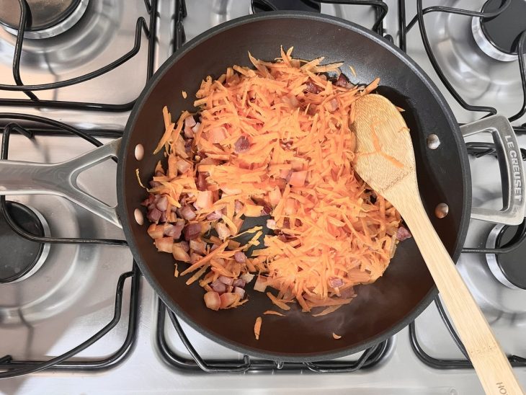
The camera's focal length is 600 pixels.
Across, is the pan rim bigger than 20 in? Yes or no? No
Across, is the black frying pan at 431,174 bigger than 20 in? Yes or no? No
Across, is the shredded carrot pile bigger than 15 in? Yes or no? No
I'm curious how wide the wooden spoon handle at 460,304 is. Measure in inches. Just the number. 0.8
What's the depth to the black frying pan at 431,174? Measure in inches. Just the number. 21.5
distance from camera to the pan rim? Measure in inches. Just the number. 18.5
